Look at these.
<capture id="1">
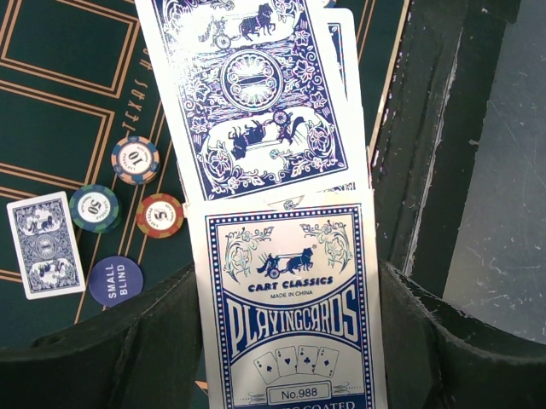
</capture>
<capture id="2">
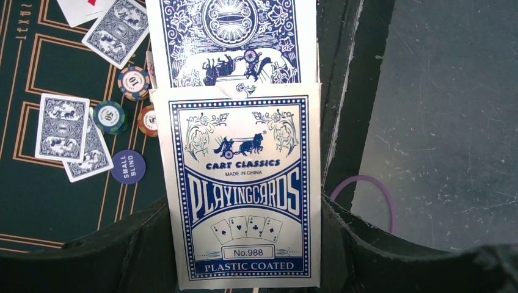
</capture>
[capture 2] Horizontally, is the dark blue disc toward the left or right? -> left
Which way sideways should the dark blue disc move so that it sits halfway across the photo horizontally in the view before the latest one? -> right
